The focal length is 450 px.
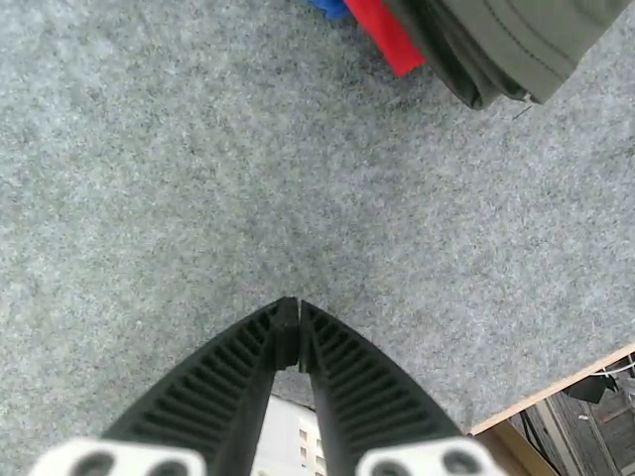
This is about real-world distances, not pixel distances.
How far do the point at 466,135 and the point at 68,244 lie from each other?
20.0 centimetres

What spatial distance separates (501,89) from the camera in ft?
0.543

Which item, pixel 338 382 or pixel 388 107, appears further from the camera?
pixel 388 107

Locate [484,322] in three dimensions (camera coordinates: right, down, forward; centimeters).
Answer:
(8.2, 4.4, 23.4)

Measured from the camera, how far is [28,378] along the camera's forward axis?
224 millimetres

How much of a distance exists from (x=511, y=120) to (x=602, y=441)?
1245mm

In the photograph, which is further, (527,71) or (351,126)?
(351,126)

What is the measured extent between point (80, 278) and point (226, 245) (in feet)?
0.236

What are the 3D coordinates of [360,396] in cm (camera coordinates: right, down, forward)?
(0.7, 3.3, 9.5)

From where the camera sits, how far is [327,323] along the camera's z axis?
0.405ft

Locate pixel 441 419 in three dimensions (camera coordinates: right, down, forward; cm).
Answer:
(2.2, 3.5, 8.7)

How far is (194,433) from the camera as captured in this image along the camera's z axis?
0.271 ft

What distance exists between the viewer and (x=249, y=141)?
21.5 centimetres

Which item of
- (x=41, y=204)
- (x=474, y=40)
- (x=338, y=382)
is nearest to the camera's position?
(x=338, y=382)

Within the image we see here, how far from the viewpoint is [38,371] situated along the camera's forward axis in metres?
0.224

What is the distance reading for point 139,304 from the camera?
8.66 inches

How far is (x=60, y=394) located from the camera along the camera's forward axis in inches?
8.90

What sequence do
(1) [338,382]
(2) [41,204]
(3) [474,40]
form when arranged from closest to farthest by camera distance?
(1) [338,382]
(3) [474,40]
(2) [41,204]

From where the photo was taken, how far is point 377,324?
0.231 m

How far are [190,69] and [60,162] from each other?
75mm

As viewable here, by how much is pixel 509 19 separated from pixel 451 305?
0.139 metres
